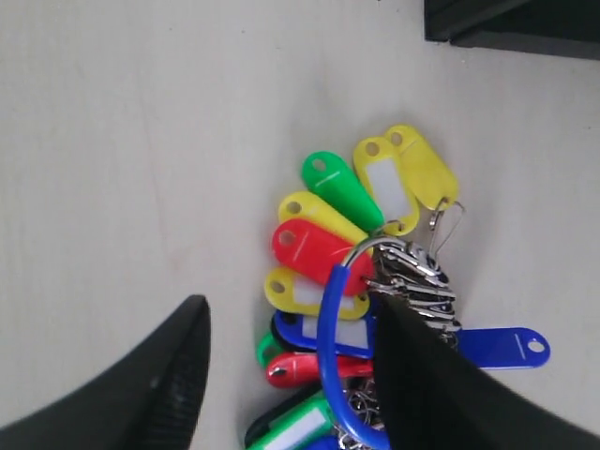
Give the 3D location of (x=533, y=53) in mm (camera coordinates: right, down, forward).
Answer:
(131, -85, 260)

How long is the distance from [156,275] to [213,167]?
50 mm

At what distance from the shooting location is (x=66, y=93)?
177 millimetres

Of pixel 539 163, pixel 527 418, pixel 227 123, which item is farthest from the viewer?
pixel 539 163

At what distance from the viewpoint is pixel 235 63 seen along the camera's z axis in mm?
200

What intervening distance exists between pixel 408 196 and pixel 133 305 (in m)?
0.130

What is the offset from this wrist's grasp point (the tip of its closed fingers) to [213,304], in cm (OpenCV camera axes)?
(-3.6, 1.0, 7.7)

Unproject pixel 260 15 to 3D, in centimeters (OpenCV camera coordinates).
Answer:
(-1.7, -8.4, 20.4)

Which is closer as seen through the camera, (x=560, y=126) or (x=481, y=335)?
(x=481, y=335)

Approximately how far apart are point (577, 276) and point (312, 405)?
0.178 metres

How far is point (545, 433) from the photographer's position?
0.063m

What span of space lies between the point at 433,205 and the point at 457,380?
157 millimetres

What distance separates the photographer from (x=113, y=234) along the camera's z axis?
0.183 meters

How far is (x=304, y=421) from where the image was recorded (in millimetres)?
197

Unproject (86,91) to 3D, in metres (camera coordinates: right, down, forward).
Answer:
(-0.082, -0.044, 0.180)

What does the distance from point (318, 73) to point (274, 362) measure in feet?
0.427

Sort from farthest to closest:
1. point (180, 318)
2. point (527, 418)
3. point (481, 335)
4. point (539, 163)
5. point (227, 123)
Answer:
point (539, 163) → point (481, 335) → point (227, 123) → point (180, 318) → point (527, 418)

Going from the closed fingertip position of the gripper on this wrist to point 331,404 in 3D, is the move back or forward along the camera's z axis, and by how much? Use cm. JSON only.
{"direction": "forward", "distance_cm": 5.1}

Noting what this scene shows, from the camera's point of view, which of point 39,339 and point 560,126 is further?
point 560,126

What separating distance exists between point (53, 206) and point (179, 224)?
46 mm

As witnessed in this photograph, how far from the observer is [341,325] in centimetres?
19.7

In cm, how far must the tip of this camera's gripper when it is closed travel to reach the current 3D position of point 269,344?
8.6

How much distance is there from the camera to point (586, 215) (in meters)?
0.273

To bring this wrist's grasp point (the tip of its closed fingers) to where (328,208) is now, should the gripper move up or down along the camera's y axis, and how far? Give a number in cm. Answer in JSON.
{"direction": "up", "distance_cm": 3.1}

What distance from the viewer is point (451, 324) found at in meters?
0.223

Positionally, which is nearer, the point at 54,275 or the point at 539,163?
the point at 54,275

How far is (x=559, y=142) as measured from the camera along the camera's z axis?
26.5 cm
